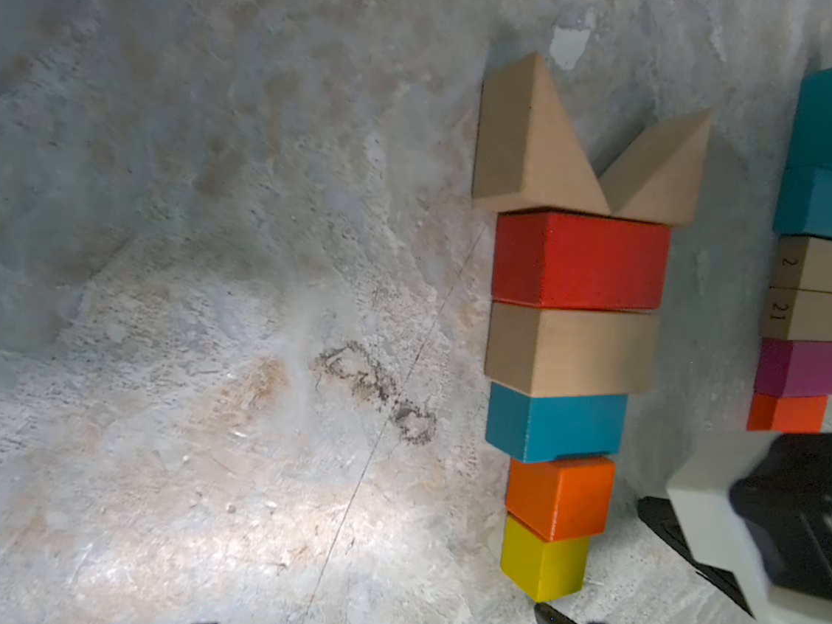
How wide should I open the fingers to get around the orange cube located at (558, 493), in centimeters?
4.1
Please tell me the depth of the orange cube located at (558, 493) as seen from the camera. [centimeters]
18.9
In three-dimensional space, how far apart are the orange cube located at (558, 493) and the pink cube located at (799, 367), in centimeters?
17.6
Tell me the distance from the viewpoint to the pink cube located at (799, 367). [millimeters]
263
